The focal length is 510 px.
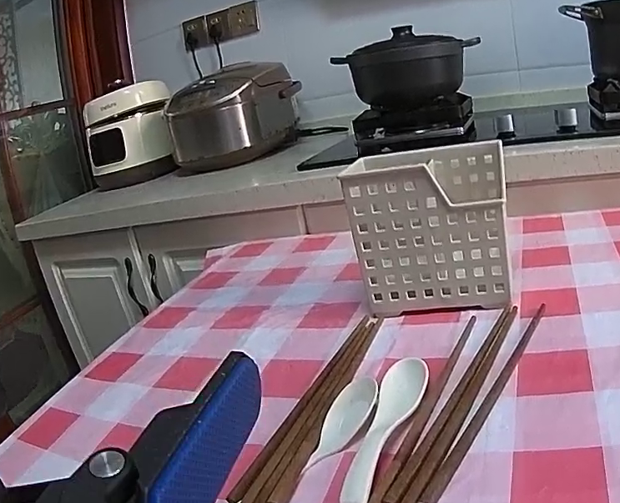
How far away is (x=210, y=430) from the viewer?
99mm

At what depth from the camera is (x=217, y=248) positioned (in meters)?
0.925

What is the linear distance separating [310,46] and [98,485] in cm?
137.0

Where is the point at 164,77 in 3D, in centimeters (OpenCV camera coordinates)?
(-48.1, -52.7, 152.6)

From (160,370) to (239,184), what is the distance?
17.71 inches

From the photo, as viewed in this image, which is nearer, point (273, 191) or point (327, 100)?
point (273, 191)

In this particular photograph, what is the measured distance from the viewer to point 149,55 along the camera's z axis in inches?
59.81

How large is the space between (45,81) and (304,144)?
0.942 m

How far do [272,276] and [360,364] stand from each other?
0.290 m

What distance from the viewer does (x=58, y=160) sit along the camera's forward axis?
1.614 metres

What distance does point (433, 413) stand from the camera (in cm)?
34.8

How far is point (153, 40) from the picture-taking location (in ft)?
4.913

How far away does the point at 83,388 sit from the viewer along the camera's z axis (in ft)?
1.678

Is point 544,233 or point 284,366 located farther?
point 544,233

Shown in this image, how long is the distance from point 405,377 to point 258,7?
1.249 metres

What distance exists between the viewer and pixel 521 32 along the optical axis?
109.9 centimetres

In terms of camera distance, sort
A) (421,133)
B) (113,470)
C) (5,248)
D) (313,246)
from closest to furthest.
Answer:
(113,470) < (313,246) < (421,133) < (5,248)

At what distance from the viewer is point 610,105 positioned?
0.769 meters

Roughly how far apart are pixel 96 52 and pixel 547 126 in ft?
4.628

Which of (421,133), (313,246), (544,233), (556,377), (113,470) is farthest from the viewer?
(421,133)

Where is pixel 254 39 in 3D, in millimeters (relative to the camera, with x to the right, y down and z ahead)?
(-181, -585, 1369)

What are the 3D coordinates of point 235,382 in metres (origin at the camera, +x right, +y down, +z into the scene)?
(-0.017, 0.029, 0.112)

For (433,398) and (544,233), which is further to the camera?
(544,233)
